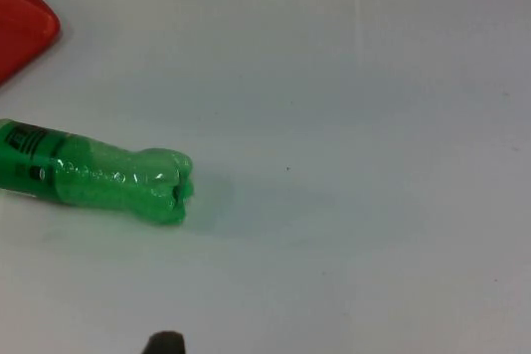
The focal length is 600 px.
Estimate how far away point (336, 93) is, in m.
0.590
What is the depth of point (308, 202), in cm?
50.2
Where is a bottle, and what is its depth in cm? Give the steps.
Location: (57, 166)
Edge pixels: (47, 199), (61, 132)
Size in the image = sqrt((61 - 47)**2 + (199 - 132)**2) = 68 px
Actual size ~ 5.4 cm
Distance from the camera = focal length * actual size / size in the image = 600 * 5.4 / 68 = 47.6 cm
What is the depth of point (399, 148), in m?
0.539
